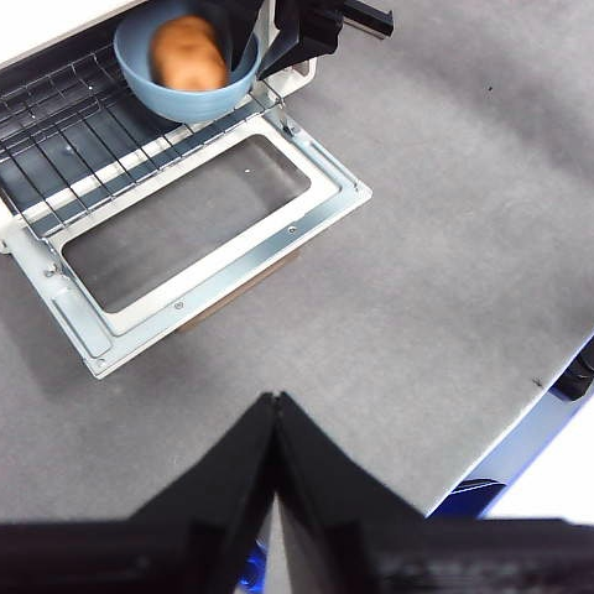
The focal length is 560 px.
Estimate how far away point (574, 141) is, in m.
0.606
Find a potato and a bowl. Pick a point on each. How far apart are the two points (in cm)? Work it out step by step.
Potato: at (189, 53), depth ≈ 46.8 cm
Bowl: at (147, 81), depth ≈ 46.9 cm
Gap across the image ≈ 4.2 cm
Depth gap = 46.9 − 46.8 = 0.1 cm
Distance = √(gap across the image² + depth gap²) = √(4.2² + 0.1²) = 4.2 cm
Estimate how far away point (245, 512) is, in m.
0.086
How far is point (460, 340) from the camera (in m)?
0.501
